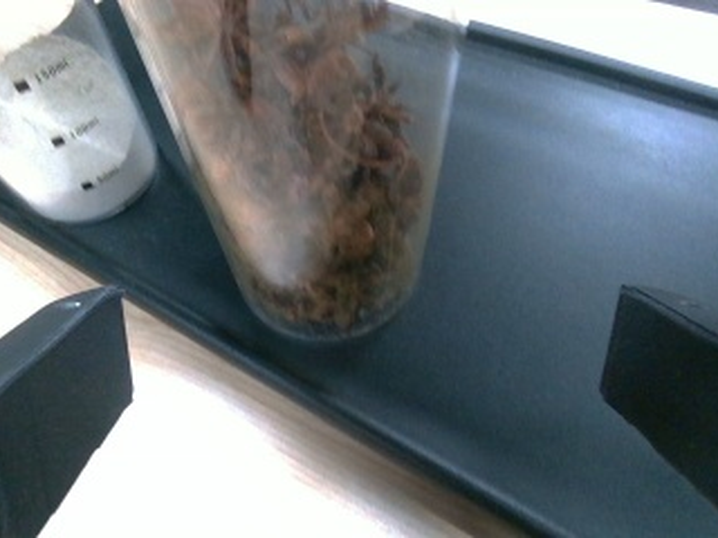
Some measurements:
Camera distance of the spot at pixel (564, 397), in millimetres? 152
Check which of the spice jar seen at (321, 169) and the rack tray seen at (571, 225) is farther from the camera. rack tray
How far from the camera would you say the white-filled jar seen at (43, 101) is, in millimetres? 140
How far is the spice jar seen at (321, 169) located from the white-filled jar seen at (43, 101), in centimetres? 9.9
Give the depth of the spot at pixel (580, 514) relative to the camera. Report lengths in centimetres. 13.4
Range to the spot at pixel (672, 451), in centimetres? 8.0
